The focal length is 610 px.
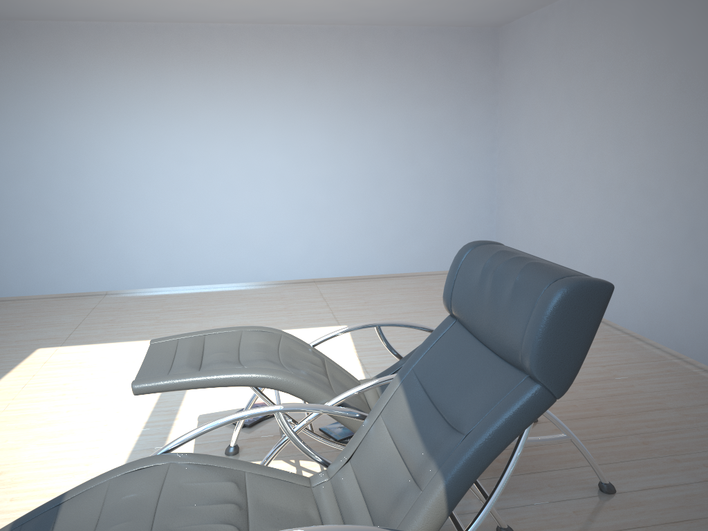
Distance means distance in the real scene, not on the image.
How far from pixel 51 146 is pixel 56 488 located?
4673 mm

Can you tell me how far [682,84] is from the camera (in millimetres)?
4369

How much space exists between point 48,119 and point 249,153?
2.13m

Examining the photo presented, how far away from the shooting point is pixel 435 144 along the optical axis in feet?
24.2

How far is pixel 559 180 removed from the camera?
6102 millimetres

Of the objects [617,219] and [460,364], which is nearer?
[460,364]

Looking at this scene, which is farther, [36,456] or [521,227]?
[521,227]

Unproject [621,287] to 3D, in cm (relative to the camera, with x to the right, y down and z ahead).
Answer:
(227, 19, 520)

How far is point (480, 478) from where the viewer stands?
2976 millimetres

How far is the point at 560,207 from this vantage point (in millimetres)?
6117

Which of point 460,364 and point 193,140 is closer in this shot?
point 460,364

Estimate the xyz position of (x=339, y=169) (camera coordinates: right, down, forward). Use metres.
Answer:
(-0.17, -1.13, 7.20)

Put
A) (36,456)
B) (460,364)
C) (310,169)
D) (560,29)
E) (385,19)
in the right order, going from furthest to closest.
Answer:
(310,169)
(385,19)
(560,29)
(36,456)
(460,364)

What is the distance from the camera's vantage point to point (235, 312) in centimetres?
610

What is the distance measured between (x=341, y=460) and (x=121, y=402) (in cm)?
229

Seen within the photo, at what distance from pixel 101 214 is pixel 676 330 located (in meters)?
5.76

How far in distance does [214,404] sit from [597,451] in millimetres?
2275

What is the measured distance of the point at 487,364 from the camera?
1.89 metres

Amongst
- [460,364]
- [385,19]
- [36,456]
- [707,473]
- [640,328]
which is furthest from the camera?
[385,19]

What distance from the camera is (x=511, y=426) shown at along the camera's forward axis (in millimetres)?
1605

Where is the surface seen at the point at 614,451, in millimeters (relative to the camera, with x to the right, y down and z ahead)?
(1365, 973, 3214)

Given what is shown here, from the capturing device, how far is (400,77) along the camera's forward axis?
714 cm

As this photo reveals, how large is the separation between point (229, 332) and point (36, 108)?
4.86 metres
